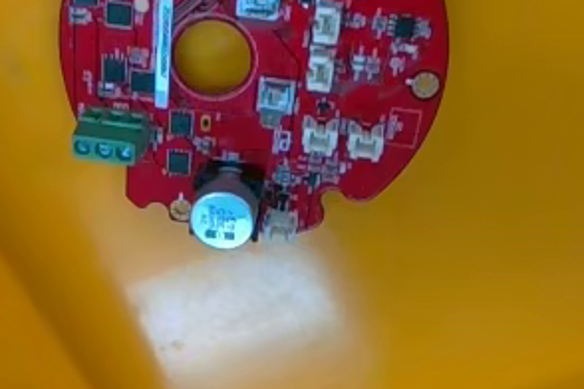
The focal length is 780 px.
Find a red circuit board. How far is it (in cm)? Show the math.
Position in the image: (259, 52)
Edges: (60, 48), (447, 48)
Apparent span = 447 − 60 = 387 px
Actual span ≈ 9.0 cm
Depth = focal length × actual span / apparent span = 780 × 9.0 / 387 = 18.1 cm
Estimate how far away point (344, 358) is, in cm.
24.1
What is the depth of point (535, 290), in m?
0.231
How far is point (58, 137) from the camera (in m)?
0.201
